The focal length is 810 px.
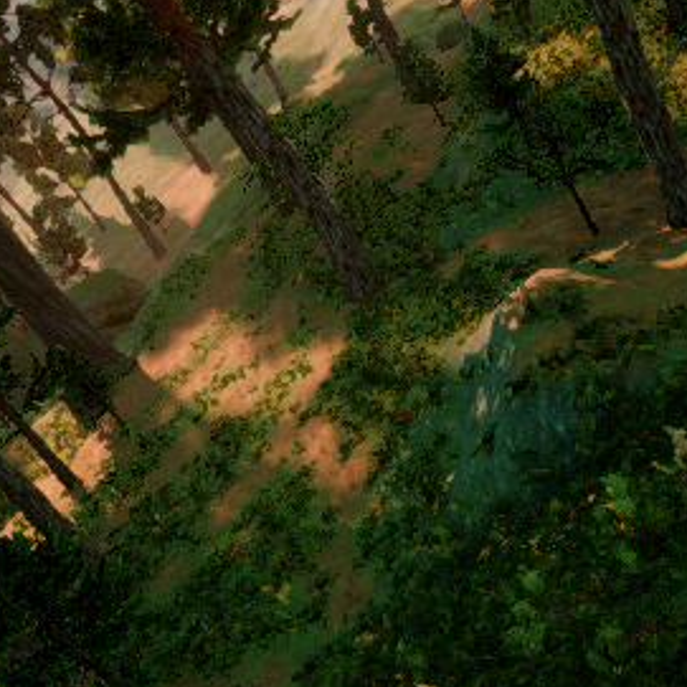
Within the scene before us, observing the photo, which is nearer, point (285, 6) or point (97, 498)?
point (97, 498)

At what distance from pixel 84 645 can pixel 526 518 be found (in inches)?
327

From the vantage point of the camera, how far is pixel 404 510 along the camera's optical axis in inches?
633

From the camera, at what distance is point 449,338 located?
19.5 meters

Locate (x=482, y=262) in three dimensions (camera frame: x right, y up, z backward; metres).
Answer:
(3.59, 2.08, -21.04)

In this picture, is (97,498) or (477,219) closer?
(477,219)

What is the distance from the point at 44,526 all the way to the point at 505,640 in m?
13.6

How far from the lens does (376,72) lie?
1660 inches

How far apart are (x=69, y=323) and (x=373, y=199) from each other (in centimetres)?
1249

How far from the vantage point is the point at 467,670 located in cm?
878

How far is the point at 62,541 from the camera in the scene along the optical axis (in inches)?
582

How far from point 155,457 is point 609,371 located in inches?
639

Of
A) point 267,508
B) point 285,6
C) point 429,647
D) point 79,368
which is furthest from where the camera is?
point 285,6

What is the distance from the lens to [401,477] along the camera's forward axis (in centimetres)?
1678

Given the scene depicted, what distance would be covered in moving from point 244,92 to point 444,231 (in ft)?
23.5

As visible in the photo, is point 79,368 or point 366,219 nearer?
point 79,368

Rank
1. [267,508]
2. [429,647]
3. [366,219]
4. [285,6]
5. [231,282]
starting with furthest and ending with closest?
[285,6] > [231,282] > [366,219] > [267,508] > [429,647]

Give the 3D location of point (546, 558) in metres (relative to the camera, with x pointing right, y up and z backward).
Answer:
(2.62, -2.81, -10.55)

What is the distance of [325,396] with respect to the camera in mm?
22389

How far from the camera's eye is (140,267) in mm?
51418

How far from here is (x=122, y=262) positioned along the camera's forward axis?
55.2m

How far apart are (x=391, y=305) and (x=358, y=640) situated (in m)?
10.9

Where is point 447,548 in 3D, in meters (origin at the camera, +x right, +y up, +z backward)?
(1.69, -3.37, -13.26)
